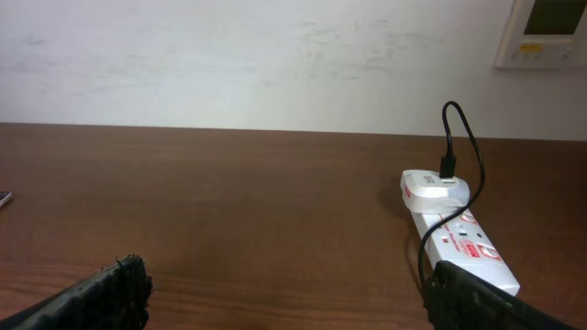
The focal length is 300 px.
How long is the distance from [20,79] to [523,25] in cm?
95.8

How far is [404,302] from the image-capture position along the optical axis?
0.276 m

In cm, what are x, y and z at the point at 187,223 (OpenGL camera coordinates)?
(-13.0, -7.5, -37.4)

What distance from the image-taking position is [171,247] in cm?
33.6

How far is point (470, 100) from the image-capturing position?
1.869 ft

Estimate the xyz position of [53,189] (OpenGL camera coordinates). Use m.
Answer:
(-0.353, -0.038, -0.439)

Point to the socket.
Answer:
(469, 243)

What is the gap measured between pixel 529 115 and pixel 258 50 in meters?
0.541

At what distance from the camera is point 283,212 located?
15.46 inches

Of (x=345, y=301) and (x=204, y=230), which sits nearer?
(x=345, y=301)

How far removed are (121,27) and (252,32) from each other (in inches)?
9.72

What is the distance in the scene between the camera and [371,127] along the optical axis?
2.009 ft

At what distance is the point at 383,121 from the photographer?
23.77 inches

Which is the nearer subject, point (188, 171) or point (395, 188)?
point (395, 188)

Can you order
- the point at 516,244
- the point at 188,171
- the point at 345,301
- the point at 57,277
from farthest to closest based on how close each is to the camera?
the point at 188,171, the point at 516,244, the point at 57,277, the point at 345,301

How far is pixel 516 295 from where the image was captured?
0.283 meters

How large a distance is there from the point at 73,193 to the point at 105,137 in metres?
0.206

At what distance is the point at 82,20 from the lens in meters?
0.549
